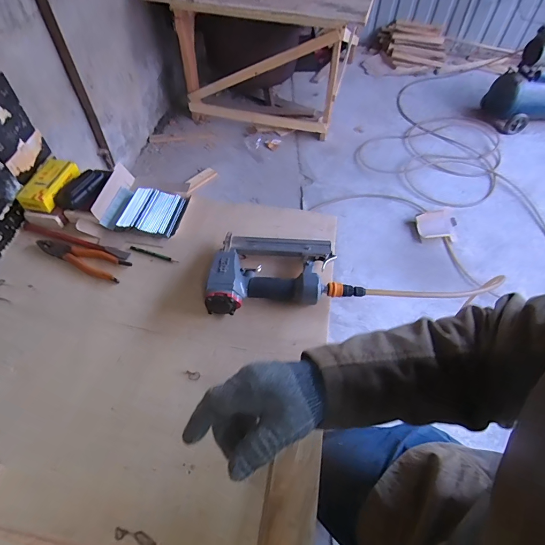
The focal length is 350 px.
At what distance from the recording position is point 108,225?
70.9 cm

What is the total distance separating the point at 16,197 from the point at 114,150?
0.965 metres

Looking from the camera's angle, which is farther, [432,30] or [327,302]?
[432,30]

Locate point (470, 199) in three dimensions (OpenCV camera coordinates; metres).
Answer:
(0.917, -0.335, 1.612)

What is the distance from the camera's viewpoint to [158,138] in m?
1.817

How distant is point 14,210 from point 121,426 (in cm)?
48.6

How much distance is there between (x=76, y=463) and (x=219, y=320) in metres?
0.277

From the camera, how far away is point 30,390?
1.727ft

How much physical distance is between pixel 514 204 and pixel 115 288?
5.615 ft

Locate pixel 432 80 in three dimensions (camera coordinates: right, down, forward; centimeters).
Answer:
(95.8, -114.7, 208.3)

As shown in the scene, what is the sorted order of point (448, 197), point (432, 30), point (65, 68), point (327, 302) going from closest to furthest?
point (327, 302) → point (65, 68) → point (448, 197) → point (432, 30)

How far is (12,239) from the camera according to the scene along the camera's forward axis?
2.277 feet

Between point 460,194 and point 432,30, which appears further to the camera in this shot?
point 432,30

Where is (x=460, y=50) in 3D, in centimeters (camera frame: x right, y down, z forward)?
(117.6, -139.1, 218.5)

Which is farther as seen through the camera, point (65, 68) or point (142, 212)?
point (65, 68)

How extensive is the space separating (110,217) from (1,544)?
53.3 cm

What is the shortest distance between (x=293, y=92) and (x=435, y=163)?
2.978ft

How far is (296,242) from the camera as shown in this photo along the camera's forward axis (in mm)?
679

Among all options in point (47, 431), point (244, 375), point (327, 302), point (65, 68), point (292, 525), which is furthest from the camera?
point (65, 68)

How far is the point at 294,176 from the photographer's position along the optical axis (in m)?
1.717

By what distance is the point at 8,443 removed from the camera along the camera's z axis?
0.475 m

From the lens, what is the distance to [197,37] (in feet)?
5.866

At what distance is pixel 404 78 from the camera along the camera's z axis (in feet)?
6.817
